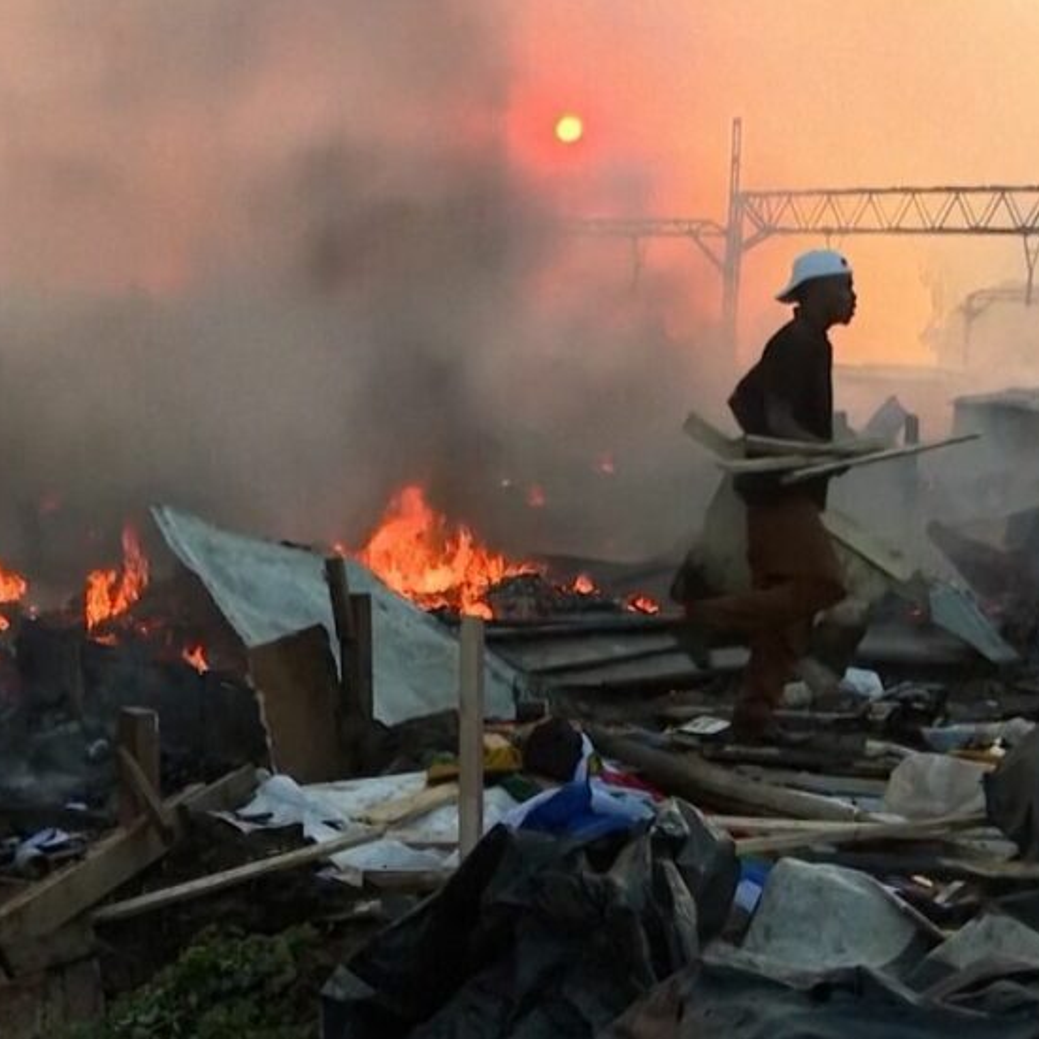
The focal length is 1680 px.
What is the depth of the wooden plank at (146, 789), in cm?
489.1
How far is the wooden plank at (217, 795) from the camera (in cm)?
504.3
